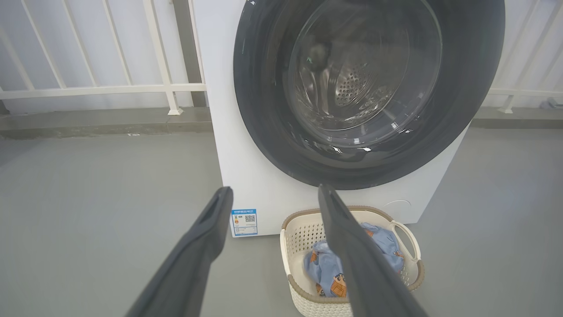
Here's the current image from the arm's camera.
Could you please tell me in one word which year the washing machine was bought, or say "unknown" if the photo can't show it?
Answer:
Unknown
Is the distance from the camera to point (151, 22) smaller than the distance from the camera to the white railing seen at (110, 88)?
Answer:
Yes
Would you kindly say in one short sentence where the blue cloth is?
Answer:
The blue cloth is inside the basket in front of the washing machine.
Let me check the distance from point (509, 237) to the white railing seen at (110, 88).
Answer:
1.675 m
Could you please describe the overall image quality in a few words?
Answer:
Slightly hazy, with low contrast
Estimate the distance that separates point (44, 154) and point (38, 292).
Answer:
0.781 m
